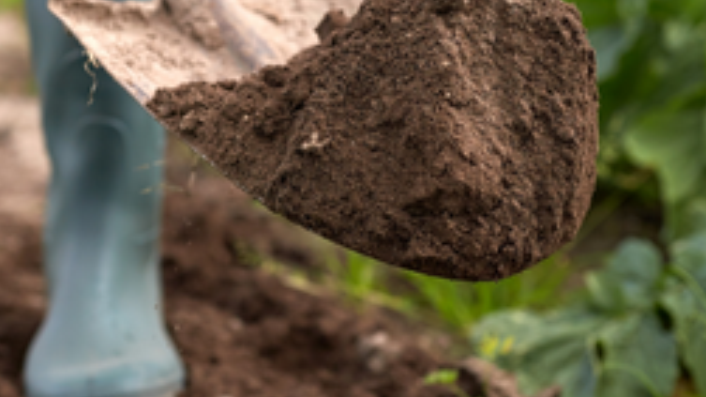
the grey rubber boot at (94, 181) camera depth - 39 inches.
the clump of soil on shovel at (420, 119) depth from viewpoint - 31 inches.
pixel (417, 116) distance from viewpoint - 31 inches.
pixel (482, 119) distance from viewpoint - 31 inches.
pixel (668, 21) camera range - 49 inches.
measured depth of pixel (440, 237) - 30 inches.
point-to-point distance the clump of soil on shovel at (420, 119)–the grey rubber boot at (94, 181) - 11 inches.
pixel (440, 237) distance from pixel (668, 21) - 21 inches.
